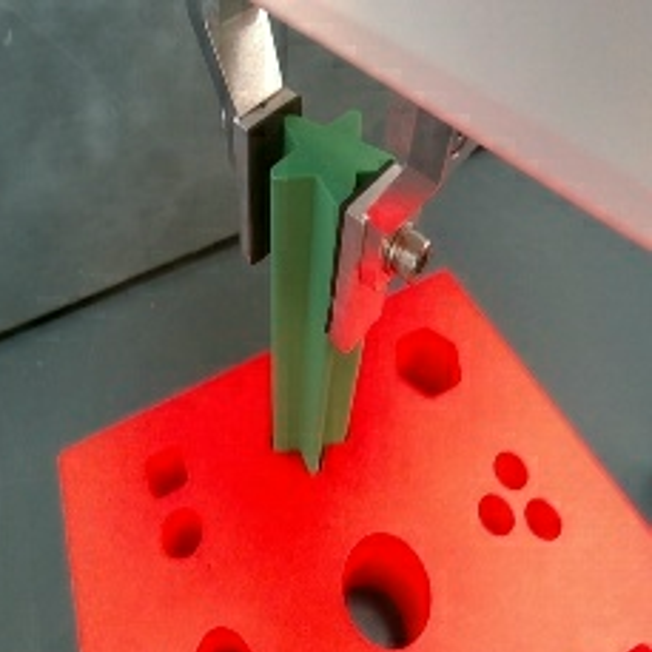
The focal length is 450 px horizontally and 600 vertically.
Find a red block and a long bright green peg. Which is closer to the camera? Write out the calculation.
Red block: at (294, 585), depth ≈ 18.4 cm
Long bright green peg: at (303, 300), depth ≈ 15.2 cm
Compare the depths: 15.2 < 18.4
Closer: long bright green peg
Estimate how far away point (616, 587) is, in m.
0.179
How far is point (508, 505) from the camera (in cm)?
19.7
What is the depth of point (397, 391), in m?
0.228
